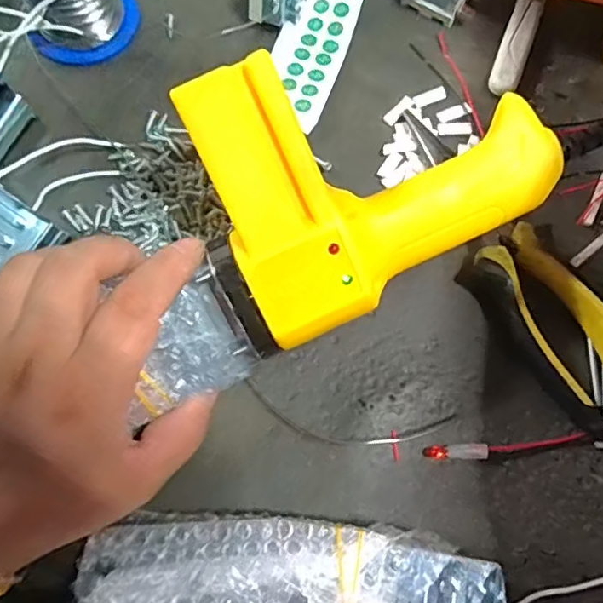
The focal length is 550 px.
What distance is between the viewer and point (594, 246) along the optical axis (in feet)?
0.96

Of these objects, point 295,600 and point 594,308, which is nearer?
point 295,600

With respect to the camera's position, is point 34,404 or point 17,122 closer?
point 34,404

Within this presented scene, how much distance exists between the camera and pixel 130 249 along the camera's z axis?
0.24 meters

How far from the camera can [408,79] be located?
33.1 centimetres

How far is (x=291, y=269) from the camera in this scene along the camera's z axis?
23.2 cm

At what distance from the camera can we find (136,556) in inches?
9.42

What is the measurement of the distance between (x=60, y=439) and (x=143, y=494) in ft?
0.15

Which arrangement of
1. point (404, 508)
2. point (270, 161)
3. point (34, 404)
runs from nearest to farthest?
point (34, 404) < point (270, 161) < point (404, 508)

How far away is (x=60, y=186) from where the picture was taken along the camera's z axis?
12.24 inches

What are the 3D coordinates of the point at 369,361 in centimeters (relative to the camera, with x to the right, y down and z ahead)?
(3.5, 3.1, 27.8)

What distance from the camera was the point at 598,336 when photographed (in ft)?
0.86

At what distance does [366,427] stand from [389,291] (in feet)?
0.24

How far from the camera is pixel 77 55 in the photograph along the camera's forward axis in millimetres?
335

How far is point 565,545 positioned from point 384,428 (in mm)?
96

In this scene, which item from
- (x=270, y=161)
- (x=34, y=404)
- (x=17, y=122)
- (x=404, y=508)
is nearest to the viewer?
(x=34, y=404)

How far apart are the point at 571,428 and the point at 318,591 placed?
0.14 m

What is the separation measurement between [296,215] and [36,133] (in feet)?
0.62

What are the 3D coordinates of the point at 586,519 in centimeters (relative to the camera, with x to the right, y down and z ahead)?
(13.1, 10.0, 24.2)

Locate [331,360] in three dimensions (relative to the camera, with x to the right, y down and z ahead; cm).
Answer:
(1.6, 3.0, 28.0)

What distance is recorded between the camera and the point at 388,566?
22.2 cm

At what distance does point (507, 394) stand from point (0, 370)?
22.2cm

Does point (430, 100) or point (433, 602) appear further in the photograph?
point (430, 100)
